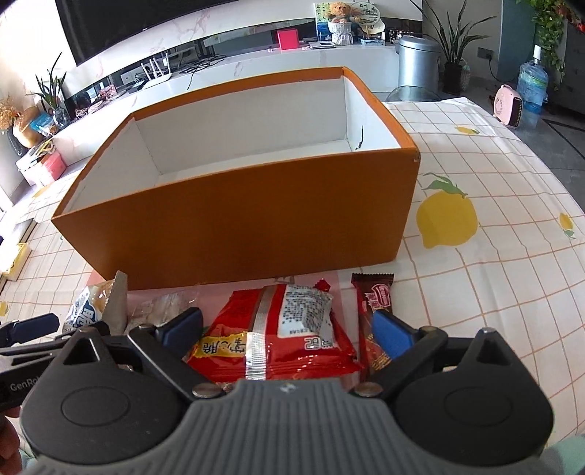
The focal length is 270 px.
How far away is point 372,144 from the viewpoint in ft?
0.804

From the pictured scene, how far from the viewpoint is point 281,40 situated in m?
1.296

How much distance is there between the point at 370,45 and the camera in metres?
1.244

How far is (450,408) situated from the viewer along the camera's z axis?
45 millimetres

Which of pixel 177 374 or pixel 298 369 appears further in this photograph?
pixel 298 369

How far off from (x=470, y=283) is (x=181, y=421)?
0.786 feet

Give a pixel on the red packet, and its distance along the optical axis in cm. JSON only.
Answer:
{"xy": [274, 336], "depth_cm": 12.9}

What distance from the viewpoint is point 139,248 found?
198mm

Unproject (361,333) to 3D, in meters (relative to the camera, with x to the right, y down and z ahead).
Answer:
(0.052, 0.064, 0.188)

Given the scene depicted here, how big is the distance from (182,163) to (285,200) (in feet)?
0.867

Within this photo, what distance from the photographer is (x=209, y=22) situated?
47.66 inches

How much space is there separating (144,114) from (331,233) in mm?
297

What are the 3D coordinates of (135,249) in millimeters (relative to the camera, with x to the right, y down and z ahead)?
(-126, 3, 199)

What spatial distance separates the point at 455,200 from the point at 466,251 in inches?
3.03

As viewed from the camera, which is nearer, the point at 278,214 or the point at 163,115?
the point at 278,214

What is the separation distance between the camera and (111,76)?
136.6cm

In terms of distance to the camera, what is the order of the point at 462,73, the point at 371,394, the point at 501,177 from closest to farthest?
1. the point at 371,394
2. the point at 501,177
3. the point at 462,73

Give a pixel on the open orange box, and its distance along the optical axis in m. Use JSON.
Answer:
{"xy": [234, 219], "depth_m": 0.181}

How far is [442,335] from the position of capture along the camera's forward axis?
0.263 feet

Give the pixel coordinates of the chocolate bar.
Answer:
(377, 303)
